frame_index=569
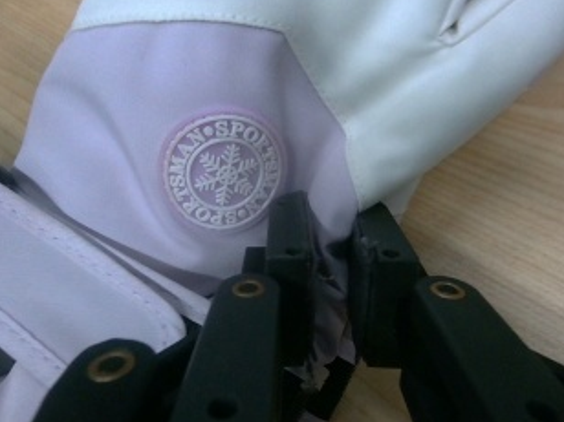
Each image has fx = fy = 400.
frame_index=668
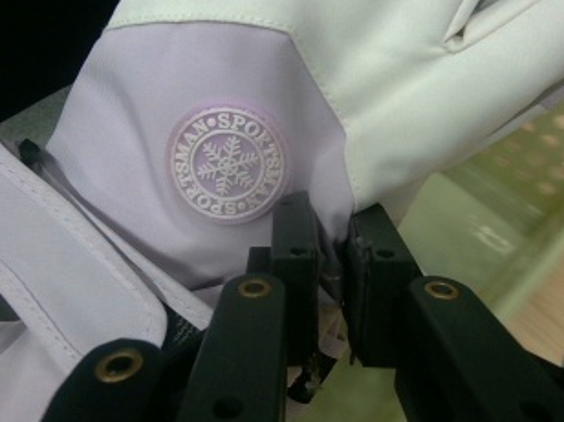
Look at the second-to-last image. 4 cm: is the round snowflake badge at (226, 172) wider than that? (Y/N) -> N
